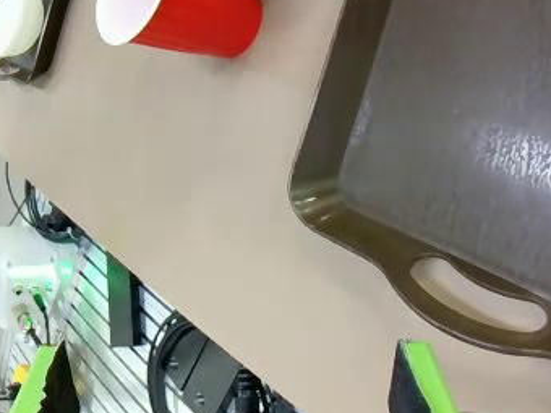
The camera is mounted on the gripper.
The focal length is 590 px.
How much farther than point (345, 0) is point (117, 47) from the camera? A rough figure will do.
26 centimetres farther.
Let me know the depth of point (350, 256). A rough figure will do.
38 centimetres, roughly.
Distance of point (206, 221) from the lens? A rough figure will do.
48 centimetres from the camera.
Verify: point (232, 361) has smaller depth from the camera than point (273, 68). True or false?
False.
